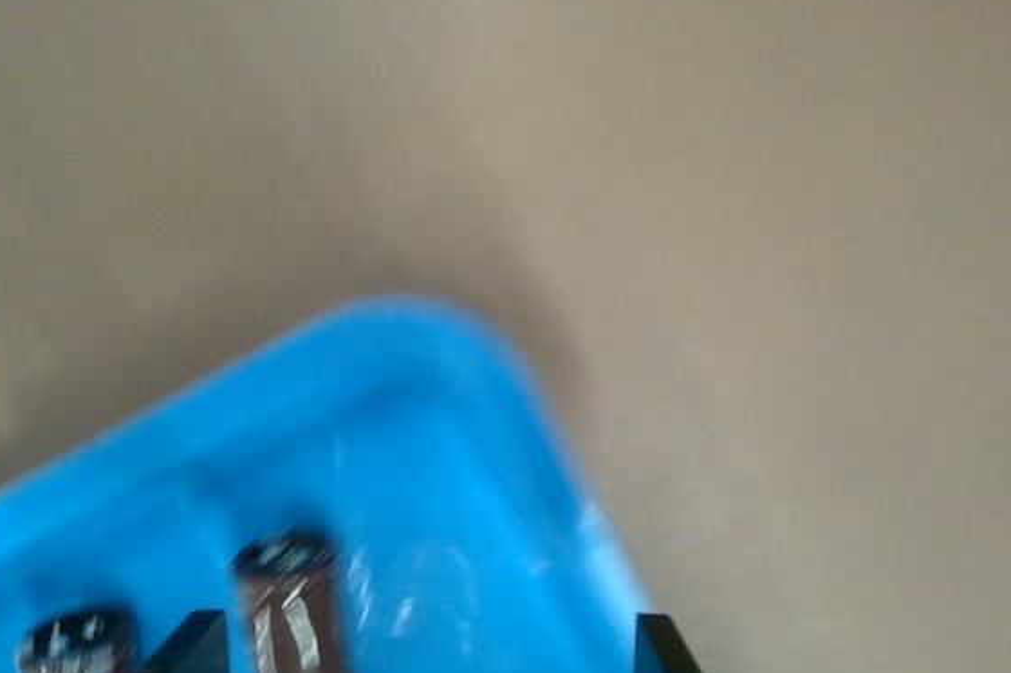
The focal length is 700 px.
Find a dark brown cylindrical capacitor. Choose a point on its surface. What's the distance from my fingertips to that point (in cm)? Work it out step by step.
Where the fingertips would meet: at (431, 652), depth: about 16.4 cm
Dark brown cylindrical capacitor: at (286, 571), depth: about 18.0 cm
Ahead = object depth - fingertip depth = 18.0 - 16.4 = 1.6 cm
Right of the fingertips: about -3.8 cm
Down from the fingertips: about -1.5 cm
Total distance = sqrt(ahead^2 + right^2 + down^2) = sqrt(1.6^2 + (-3.8)^2 + (-1.5)^2) = 4.4 cm
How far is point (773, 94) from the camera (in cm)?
17.9
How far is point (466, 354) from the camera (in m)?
0.16
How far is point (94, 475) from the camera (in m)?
0.17
